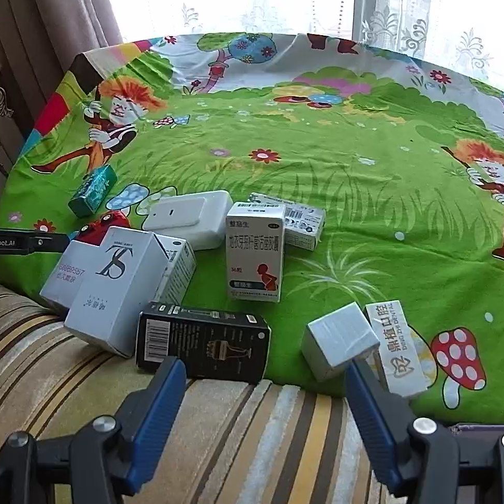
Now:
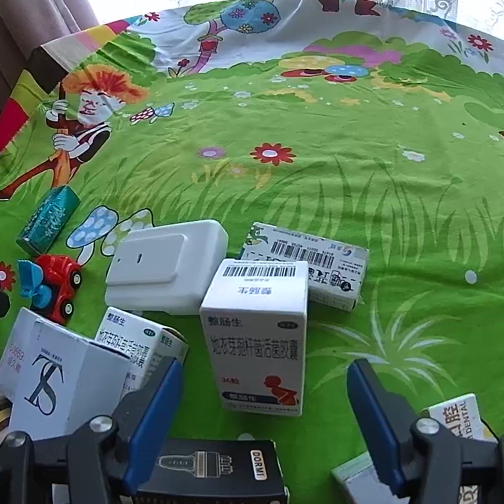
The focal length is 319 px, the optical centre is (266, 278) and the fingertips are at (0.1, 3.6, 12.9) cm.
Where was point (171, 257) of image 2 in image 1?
[195, 210]
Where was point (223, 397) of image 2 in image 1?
[229, 286]
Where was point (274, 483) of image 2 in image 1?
[261, 324]
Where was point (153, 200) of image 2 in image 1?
[176, 181]
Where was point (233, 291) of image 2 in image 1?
[244, 210]
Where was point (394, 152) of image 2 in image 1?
[352, 158]
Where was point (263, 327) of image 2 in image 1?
[260, 227]
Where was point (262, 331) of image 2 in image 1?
[259, 230]
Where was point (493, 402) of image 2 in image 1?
[418, 316]
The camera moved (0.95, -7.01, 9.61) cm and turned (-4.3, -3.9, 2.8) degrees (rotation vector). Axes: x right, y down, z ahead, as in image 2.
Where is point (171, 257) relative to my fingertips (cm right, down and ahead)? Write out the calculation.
Match in image 1: (195, 210)
Lens distortion: small
Without the rotation = (195, 210) rotated by (4.3, 3.9, -2.8) degrees = (213, 189)
Shift in y = 189 - 257 = -68 px
Pixels from centre = 189 - 278 = -89 px
Depth = (focal length * move down - pixels from centre * move ahead) / shift = (319 * (-7.01) - (-89) * 9.61) / (-68) = (-2236.19 - (-855.29)) / (-68) = -1380.9 / (-68) = 20.3 cm
Right of the camera: about -6.2 cm
Down from the camera: about -1.3 cm
From the fingertips = (right, down, depth) - fingertips = (-6.2, -1.3, 20.3) - (0.1, 3.6, 12.9) = (-6.3, -4.9, 7.4) cm
Between the fingers? no
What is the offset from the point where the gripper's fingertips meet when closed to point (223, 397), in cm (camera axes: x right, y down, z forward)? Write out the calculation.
Match in image 1: (229, 286)
Lens distortion: small
Without the rotation = (229, 286) rotated by (4.3, 3.9, -2.8) degrees = (251, 263)
Shift in y = 263 - 397 = -134 px
Pixels from centre = 263 - 278 = -15 px
Depth = (focal length * move down - pixels from centre * move ahead) / shift = (319 * (-7.01) - (-15) * 9.61) / (-134) = (-2236.19 - (-144.15)) / (-134) = -2092.04 / (-134) = 15.6 cm
Right of the camera: about -2.2 cm
Down from the camera: about 6.2 cm
From the fingertips = (right, down, depth) - fingertips = (-2.2, 6.2, 15.6) - (0.1, 3.6, 12.9) = (-2.3, 2.6, 2.7) cm
Between the fingers? no
